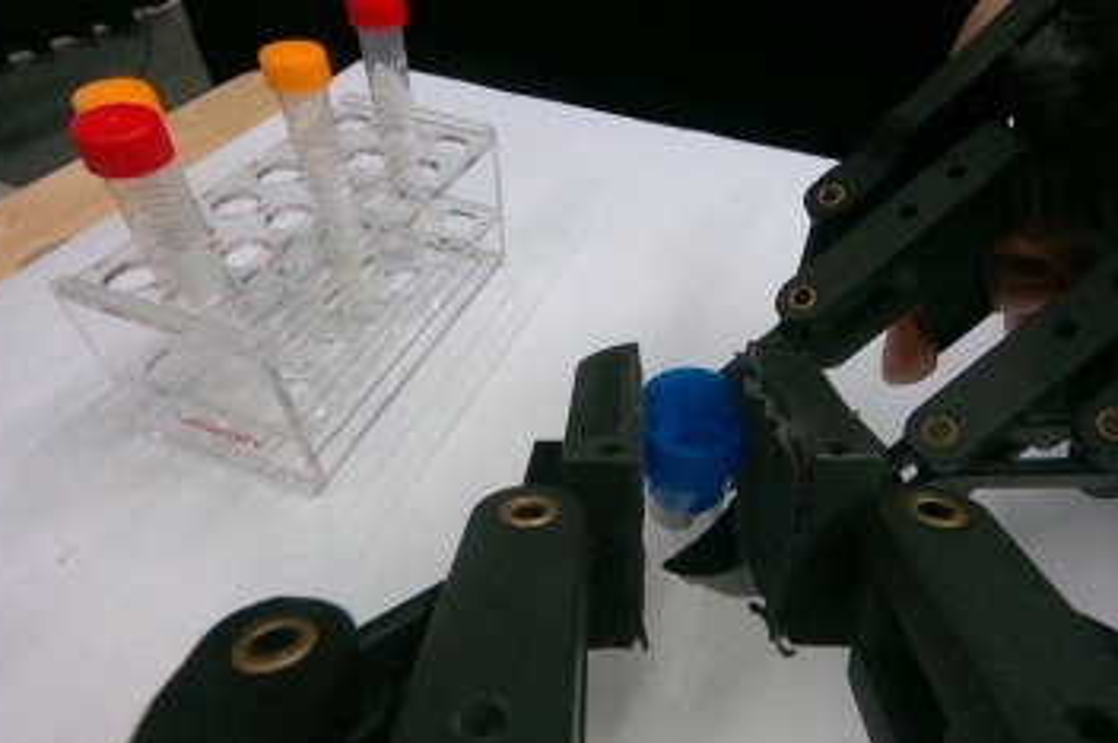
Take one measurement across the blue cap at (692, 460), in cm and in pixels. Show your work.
True size ≈ 2.2 cm
Edges: (692, 369), (692, 522)
Size in the image = 522 − 369 = 153 px
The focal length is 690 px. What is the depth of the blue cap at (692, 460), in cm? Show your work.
Distance from the camera = focal length × true size ÷ size in the image = 690 × 2.2 ÷ 153 = 9.9 cm
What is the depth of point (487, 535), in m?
0.067
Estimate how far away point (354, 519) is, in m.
0.246
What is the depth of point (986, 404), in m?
0.101
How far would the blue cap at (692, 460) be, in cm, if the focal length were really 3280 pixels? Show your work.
Distance from the camera = focal length × true size ÷ size in the image = 3280 × 2.2 ÷ 153 = 47.2 cm
